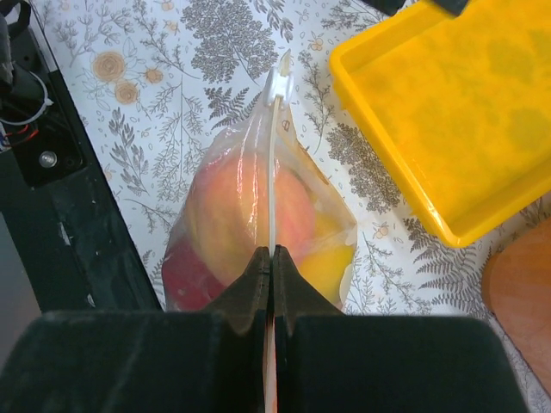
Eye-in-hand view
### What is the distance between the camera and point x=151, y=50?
~0.413 m

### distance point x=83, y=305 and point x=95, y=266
~0.045 m

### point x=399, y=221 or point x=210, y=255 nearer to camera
point x=210, y=255

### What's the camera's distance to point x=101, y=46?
~0.411 m

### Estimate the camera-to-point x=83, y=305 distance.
~0.378 m

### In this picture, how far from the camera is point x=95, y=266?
~0.385 m

